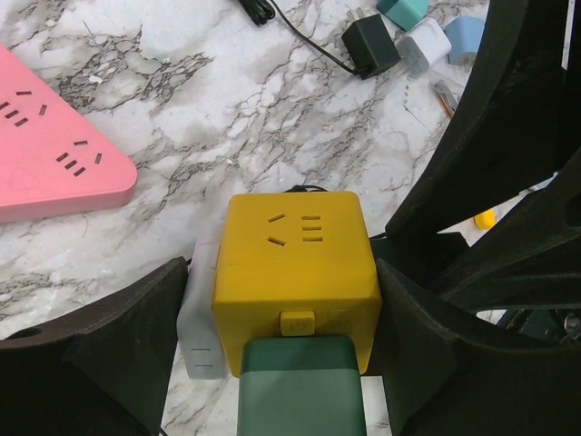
**Find the real distance, not the image one, between the spot at pixel x=29, y=206 and the spot at pixel x=156, y=129. (Unit: inches) Use a full sentence.**
The vector from the spot at pixel x=29, y=206 to the spot at pixel x=156, y=129 has a length of 4.1 in.

**Find the real distance, not the image one, between the spot at pixel x=233, y=392 and the spot at pixel x=318, y=272. (Unit: inches) Use a full sentence.**
The vector from the spot at pixel x=233, y=392 to the spot at pixel x=318, y=272 has a length of 7.6 in.

**Find the real distance, not the image one, between the spot at pixel x=516, y=132 and the spot at pixel x=249, y=331. (Unit: inches) Use a full sentence.**
The vector from the spot at pixel x=516, y=132 to the spot at pixel x=249, y=331 has a length of 4.9 in.

**hey which is further back, the spot at pixel x=233, y=392 or the spot at pixel x=516, y=132
Use a full sentence.**
When the spot at pixel x=233, y=392 and the spot at pixel x=516, y=132 are compared by camera distance, the farther is the spot at pixel x=233, y=392.

**Which has the larger depth value, the spot at pixel x=29, y=206 or the spot at pixel x=156, y=129? Use a full sentence.**
Between the spot at pixel x=29, y=206 and the spot at pixel x=156, y=129, the one lying at greater depth is the spot at pixel x=156, y=129.

**By what amount is the spot at pixel x=154, y=86 deeper than the spot at pixel x=318, y=272? (Unit: inches) Use a full sentence.**
Depth-wise, the spot at pixel x=154, y=86 exceeds the spot at pixel x=318, y=272 by 5.9 in.

**So how far away from us is the spot at pixel x=249, y=331 in this picture? (Unit: inches) Use a full sentence.**
The camera sees the spot at pixel x=249, y=331 at a depth of 5.0 in.

